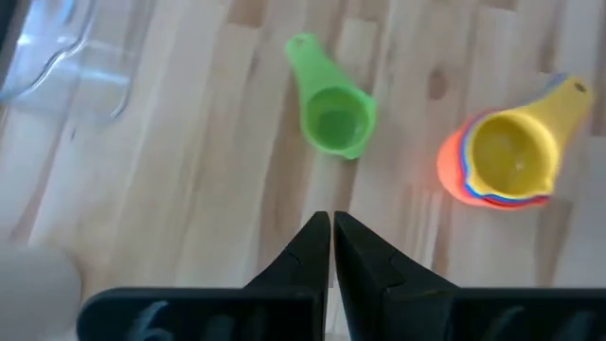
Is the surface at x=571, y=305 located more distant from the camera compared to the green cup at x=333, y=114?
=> no
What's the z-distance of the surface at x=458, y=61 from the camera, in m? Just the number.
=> 0.320
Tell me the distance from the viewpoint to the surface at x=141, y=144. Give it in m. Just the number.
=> 0.319
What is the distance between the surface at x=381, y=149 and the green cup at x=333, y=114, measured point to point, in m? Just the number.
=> 0.060
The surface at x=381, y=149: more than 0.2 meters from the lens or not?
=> yes
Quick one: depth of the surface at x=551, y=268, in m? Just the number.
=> 0.291
